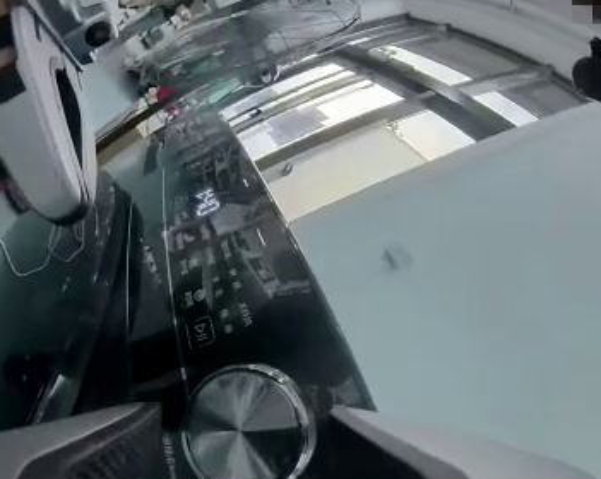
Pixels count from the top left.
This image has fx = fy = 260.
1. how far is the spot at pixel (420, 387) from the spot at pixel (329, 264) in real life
0.570 m
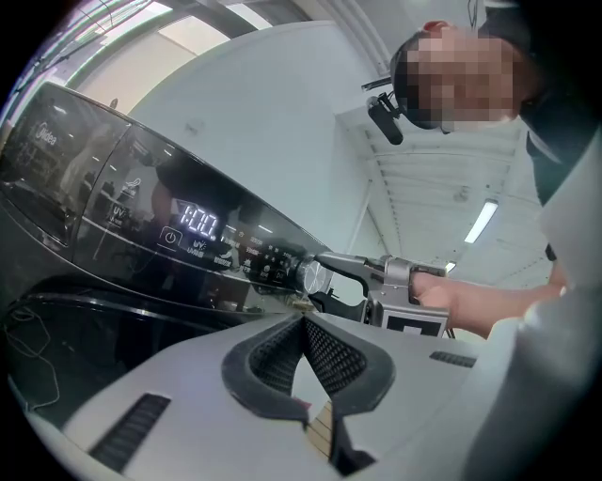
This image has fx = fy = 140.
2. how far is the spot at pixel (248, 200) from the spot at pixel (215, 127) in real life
0.948 m
